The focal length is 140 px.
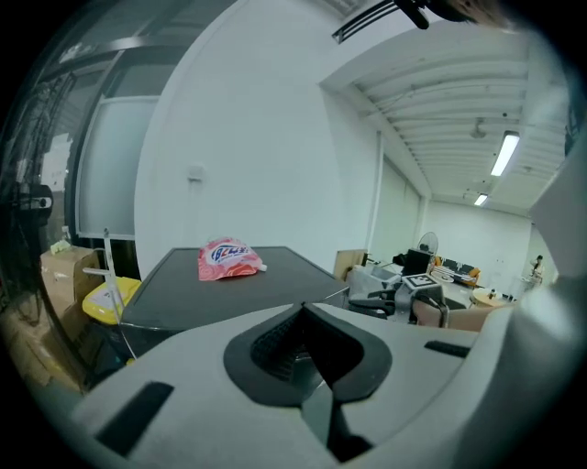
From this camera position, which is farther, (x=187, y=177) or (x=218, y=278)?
(x=187, y=177)

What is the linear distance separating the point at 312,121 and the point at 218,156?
2.741ft

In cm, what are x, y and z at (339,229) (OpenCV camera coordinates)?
(44.8, -5.9, 143.9)

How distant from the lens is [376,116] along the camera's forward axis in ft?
4.174

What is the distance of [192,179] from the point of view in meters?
0.686

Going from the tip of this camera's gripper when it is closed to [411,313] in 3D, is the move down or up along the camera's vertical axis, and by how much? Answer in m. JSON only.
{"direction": "down", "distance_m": 0.084}

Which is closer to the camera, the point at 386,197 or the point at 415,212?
the point at 386,197

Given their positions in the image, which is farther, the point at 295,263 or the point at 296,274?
the point at 295,263

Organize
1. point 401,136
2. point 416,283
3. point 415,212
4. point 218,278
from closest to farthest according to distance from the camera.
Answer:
1. point 416,283
2. point 218,278
3. point 401,136
4. point 415,212

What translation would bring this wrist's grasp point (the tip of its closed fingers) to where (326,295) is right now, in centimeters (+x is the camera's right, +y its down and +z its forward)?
(7.3, 11.4, 25.2)

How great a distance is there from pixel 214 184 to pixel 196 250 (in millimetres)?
453

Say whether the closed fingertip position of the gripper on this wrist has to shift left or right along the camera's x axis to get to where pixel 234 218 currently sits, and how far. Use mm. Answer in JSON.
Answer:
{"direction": "left", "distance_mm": 434}

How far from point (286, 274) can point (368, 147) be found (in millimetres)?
1824

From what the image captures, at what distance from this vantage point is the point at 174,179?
0.632 meters

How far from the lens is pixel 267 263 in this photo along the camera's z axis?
0.537 meters

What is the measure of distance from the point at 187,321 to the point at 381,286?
5.032 ft

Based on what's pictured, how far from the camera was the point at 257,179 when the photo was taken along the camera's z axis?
90.1cm

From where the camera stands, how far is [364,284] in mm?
1396

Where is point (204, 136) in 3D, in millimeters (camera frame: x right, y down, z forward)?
(-579, -609, 655)

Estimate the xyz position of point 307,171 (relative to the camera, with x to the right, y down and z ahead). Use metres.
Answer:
(0.083, -0.527, 1.090)

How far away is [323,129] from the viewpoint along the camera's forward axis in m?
1.074

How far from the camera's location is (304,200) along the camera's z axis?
113.0 cm

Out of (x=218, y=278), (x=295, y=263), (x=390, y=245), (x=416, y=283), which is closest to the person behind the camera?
(x=416, y=283)

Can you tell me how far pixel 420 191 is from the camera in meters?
3.168

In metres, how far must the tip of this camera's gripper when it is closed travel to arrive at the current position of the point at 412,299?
0.220

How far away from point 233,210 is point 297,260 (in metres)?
0.572

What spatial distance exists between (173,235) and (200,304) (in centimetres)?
72.6
